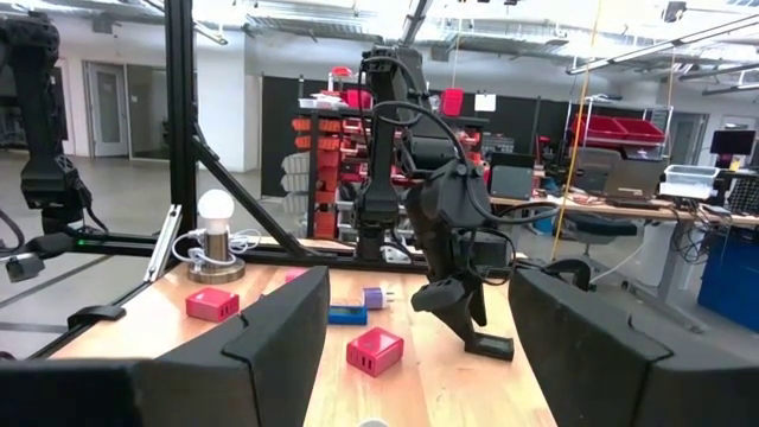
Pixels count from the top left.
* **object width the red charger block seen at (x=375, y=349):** 54 mm
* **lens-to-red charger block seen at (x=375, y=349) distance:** 442 mm
